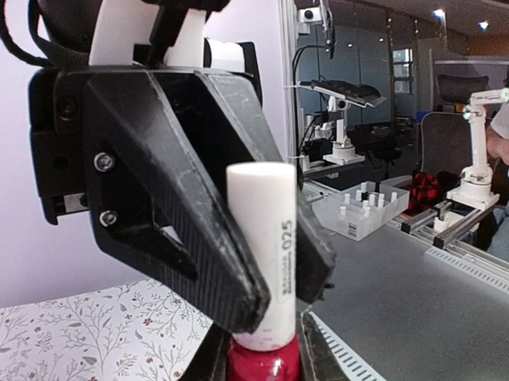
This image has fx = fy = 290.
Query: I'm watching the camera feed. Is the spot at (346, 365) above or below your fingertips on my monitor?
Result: below
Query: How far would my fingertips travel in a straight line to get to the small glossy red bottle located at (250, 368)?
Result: roughly 33 mm
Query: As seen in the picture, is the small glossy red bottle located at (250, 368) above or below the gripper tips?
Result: below
